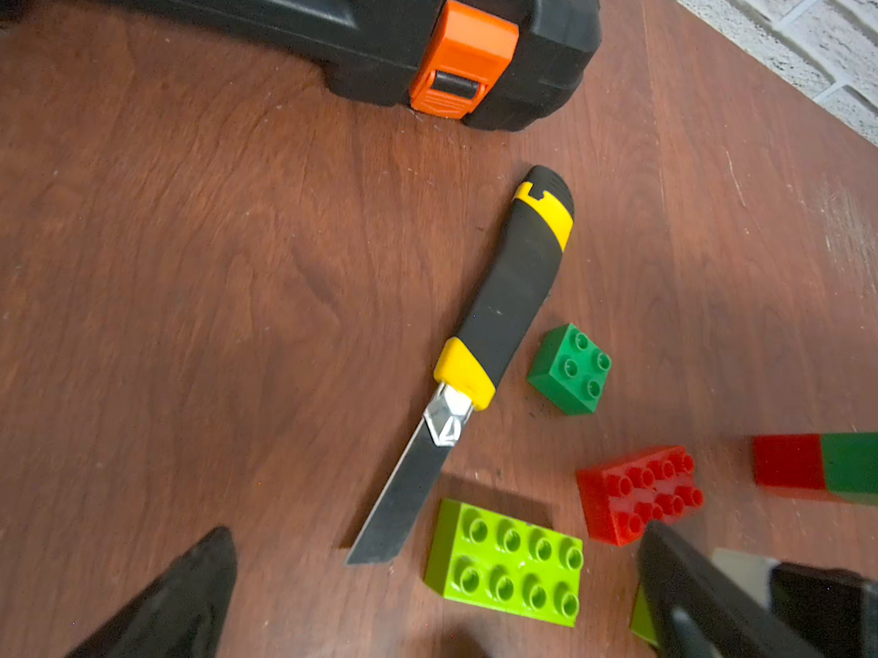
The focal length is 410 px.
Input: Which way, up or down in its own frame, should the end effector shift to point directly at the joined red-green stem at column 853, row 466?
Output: down
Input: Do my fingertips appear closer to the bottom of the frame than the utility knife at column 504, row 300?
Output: yes
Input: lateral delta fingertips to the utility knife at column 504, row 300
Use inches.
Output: 1.2 in right
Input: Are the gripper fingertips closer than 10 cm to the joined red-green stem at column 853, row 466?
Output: no
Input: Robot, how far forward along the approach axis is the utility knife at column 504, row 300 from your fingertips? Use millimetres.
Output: 119 mm
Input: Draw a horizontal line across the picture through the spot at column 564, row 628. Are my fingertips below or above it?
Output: above
